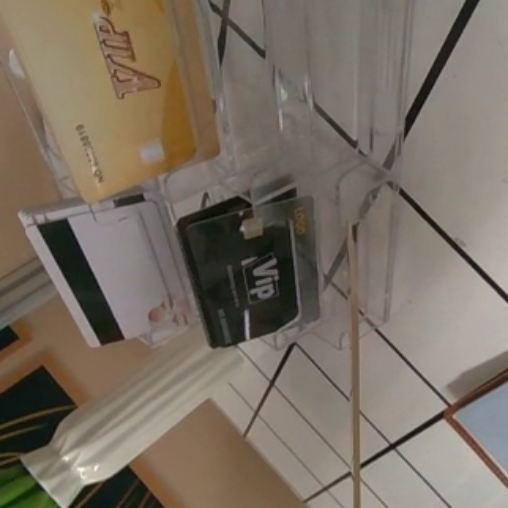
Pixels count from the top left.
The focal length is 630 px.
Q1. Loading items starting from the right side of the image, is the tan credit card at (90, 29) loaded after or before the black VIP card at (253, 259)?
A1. after

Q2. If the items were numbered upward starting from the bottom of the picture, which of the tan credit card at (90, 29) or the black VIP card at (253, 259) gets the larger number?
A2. the tan credit card

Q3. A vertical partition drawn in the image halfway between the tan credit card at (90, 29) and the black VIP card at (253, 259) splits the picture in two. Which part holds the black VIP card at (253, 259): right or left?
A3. right

